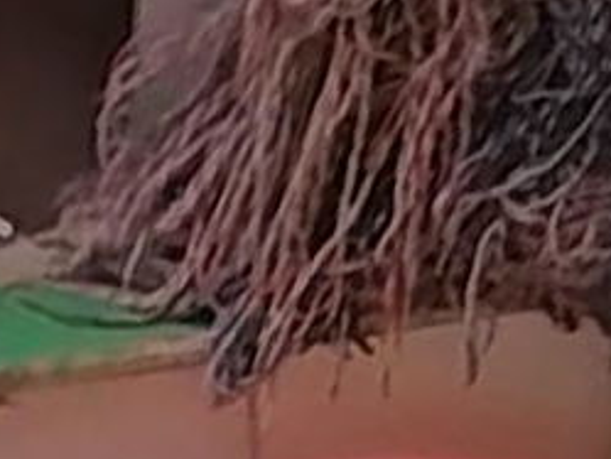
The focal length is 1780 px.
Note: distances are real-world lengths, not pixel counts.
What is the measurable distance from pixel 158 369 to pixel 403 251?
0.550ft

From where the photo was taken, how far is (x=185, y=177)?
3.011ft

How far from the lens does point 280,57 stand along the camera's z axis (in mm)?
825

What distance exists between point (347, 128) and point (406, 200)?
0.043m

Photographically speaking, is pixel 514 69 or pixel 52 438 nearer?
pixel 514 69

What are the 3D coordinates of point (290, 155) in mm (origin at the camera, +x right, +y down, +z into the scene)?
(-7, -35, 844)

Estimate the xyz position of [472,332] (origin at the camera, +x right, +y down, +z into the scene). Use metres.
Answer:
(0.088, 0.054, 0.935)

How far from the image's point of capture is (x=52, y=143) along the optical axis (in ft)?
3.408

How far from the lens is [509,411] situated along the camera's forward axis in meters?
0.998

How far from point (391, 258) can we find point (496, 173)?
2.88 inches

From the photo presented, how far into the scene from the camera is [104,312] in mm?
958

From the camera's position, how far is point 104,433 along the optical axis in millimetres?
980

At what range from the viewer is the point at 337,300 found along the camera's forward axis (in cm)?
87.9

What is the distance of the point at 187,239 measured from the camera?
918 mm

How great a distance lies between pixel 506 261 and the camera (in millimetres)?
854

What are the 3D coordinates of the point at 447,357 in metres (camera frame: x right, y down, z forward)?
(0.076, 0.068, 0.947)

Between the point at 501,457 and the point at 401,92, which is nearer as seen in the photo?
the point at 401,92

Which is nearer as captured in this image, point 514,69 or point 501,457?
point 514,69

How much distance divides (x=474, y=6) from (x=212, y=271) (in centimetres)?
21.1

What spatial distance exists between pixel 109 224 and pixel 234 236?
102mm

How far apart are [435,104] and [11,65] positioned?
0.308 metres
